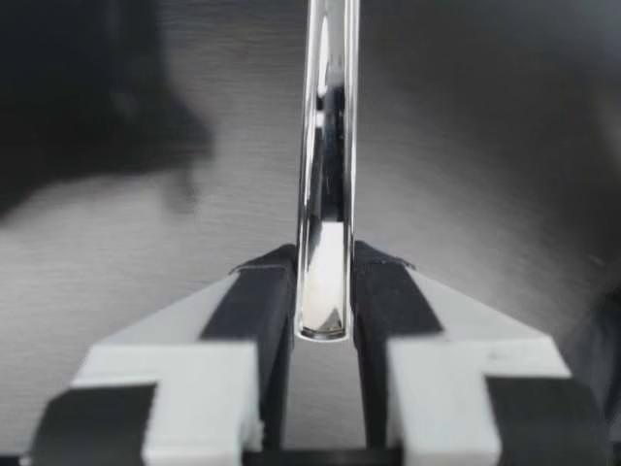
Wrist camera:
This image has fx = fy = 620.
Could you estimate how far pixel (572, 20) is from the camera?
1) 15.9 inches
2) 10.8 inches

2) 10.8 inches

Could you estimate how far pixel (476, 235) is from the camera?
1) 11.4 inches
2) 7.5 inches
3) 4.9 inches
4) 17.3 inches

1) 11.4 inches

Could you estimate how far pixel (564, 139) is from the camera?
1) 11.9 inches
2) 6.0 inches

1) 11.9 inches

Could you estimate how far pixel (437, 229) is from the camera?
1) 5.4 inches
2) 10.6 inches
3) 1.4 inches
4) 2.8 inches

2) 10.6 inches

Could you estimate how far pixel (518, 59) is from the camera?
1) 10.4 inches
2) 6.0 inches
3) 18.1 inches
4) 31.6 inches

1) 10.4 inches

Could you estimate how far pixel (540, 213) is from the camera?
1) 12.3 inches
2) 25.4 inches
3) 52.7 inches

1) 12.3 inches

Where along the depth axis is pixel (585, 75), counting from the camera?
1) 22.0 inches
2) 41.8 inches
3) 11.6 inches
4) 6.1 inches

3) 11.6 inches

